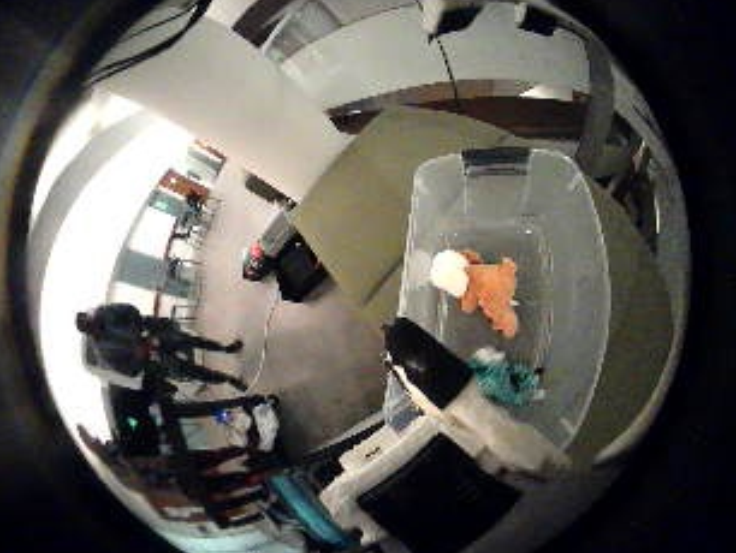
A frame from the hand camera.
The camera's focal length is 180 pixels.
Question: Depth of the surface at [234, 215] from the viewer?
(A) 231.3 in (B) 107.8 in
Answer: B

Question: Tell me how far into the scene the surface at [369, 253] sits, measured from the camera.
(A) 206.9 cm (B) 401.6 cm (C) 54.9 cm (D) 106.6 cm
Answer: C

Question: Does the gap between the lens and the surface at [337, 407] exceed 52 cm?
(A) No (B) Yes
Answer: B

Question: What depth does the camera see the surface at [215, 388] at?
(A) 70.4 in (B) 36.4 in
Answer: A

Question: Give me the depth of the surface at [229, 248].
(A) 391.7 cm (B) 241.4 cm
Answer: B

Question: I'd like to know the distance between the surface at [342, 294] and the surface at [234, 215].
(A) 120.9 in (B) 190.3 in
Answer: A

